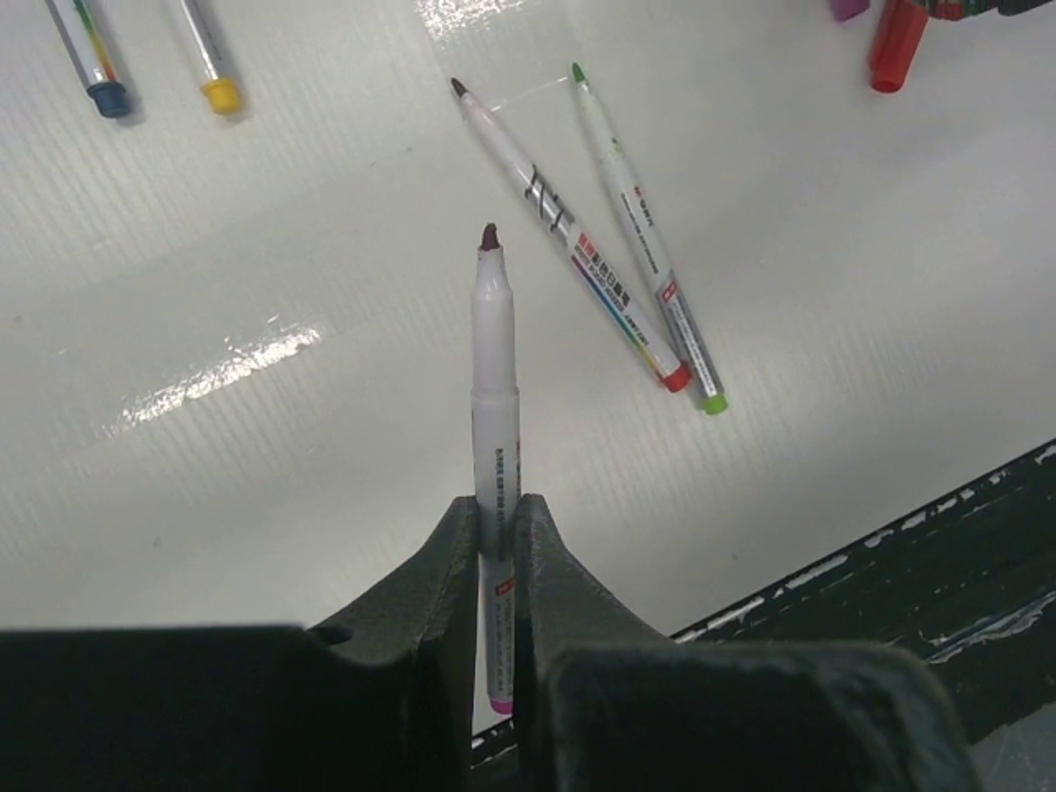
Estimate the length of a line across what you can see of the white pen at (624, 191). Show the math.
Real size ≈ 13.4 cm
Opposite edges: (573, 65), (715, 413)
Size in the image = √((715 − 573)² + (413 − 65)²) = 376 px
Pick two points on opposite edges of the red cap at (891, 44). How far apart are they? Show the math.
Real size ≈ 1.5 cm
Opposite edges: (874, 38), (914, 53)
Size in the image = √((914 − 874)² + (53 − 38)²) = 43 px
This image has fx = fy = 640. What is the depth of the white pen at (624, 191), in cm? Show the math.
Depth = focal length × real size / size in the image = 640 × 13.4 / 376 = 22.8 cm
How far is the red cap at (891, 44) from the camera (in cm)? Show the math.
Depth = focal length × real size / size in the image = 640 × 1.5 / 43 = 22.3 cm
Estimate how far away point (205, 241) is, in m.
0.215
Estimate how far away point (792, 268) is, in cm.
24.6
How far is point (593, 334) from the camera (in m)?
0.238
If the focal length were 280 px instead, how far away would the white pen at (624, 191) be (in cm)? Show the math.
Depth = focal length × real size / size in the image = 280 × 13.4 / 376 = 10.0 cm
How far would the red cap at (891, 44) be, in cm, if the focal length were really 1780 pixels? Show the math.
Depth = focal length × real size / size in the image = 1780 × 1.5 / 43 = 62.1 cm
